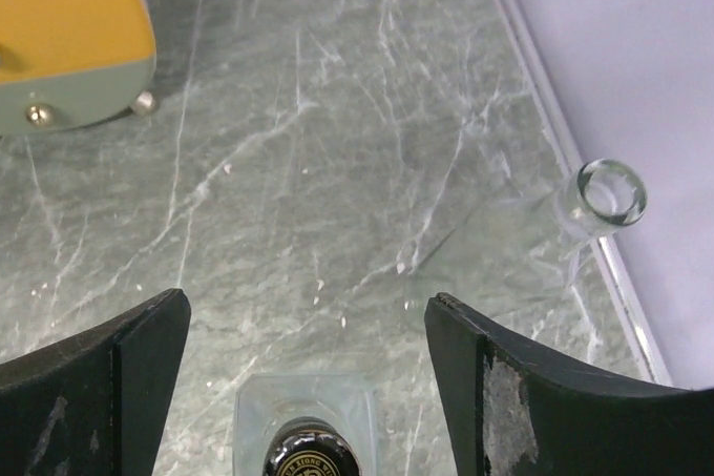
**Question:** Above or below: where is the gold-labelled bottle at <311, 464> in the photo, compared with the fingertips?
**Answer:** Below.

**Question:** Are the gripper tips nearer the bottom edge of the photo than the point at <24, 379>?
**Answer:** Nope.

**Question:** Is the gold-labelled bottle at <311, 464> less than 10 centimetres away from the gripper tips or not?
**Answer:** Yep.

